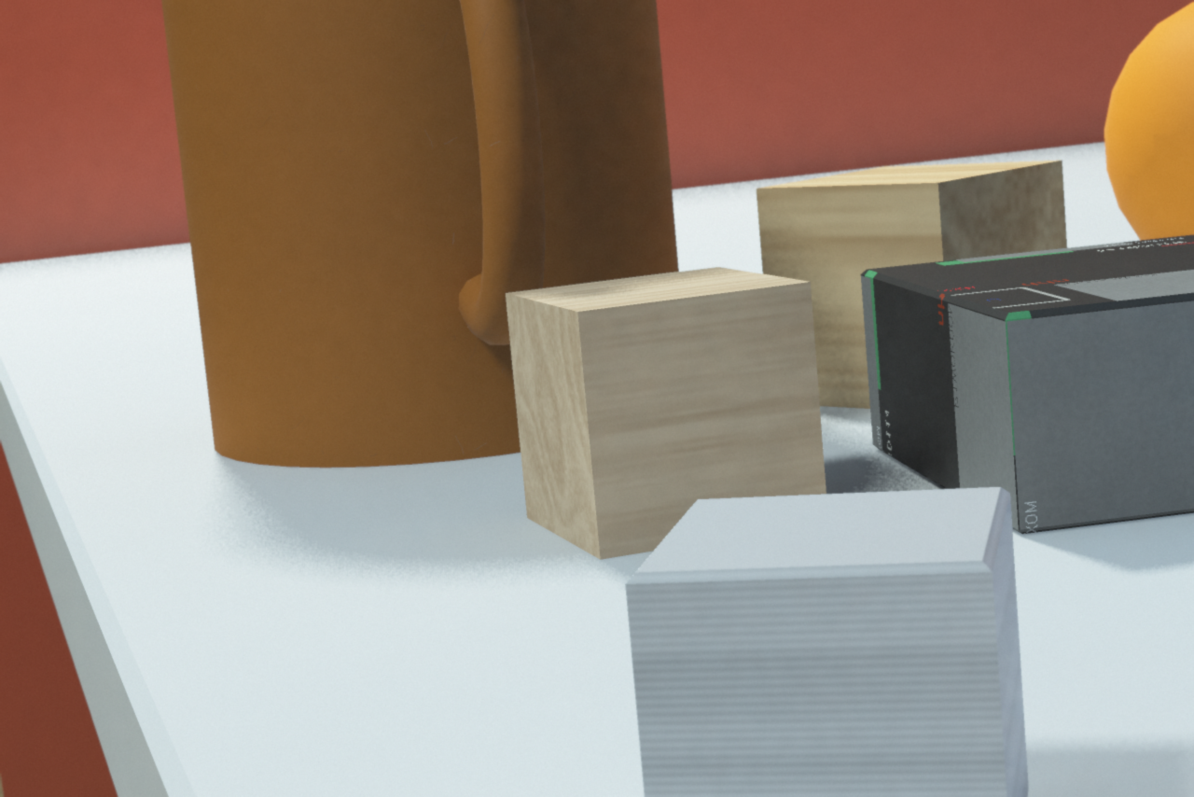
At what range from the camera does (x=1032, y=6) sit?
1099 millimetres

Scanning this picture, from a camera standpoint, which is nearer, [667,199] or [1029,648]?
[1029,648]

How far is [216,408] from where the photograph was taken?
412 mm

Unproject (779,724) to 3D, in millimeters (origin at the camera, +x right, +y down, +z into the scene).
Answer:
(14, 25, 170)

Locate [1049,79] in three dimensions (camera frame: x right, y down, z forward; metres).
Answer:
(0.224, -0.158, 1.107)

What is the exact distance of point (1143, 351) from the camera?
29.2 centimetres

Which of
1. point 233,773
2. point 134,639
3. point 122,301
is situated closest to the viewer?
point 233,773

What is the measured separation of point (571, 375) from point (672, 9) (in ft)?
2.507

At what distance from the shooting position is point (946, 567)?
16.6 cm

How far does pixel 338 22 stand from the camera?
37.6 centimetres

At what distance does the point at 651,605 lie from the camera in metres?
0.171

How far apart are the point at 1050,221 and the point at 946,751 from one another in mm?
255

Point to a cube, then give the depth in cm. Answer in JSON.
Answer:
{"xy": [662, 400], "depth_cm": 30.1}

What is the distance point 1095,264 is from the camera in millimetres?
335

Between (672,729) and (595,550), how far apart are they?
0.130 meters

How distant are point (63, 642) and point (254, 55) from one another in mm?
660

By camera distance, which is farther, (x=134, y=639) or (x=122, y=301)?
(x=122, y=301)

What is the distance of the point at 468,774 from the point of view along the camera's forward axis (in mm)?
216
